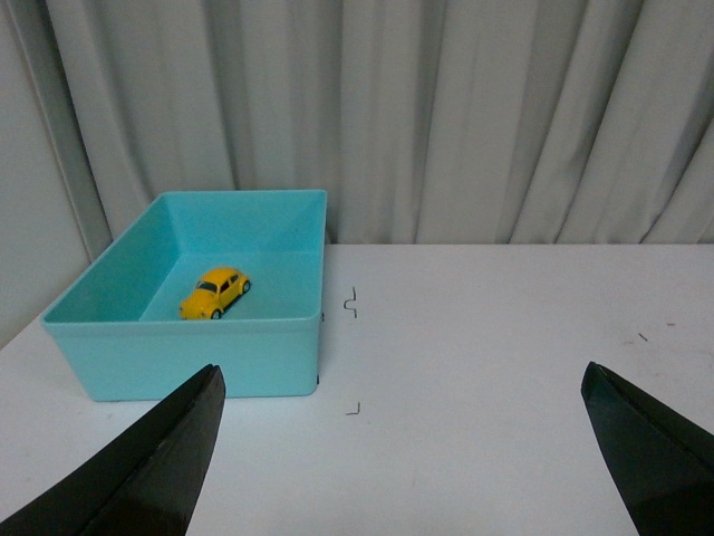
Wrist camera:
Straight-line range from the fingertips to the turquoise bin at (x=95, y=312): 42.8 centimetres.
The left-right offset of the rounded glossy toy car with respect to the end effector is 16.5 centimetres to the left.
The range from the camera to the rounded glossy toy car is 51.5 centimetres.
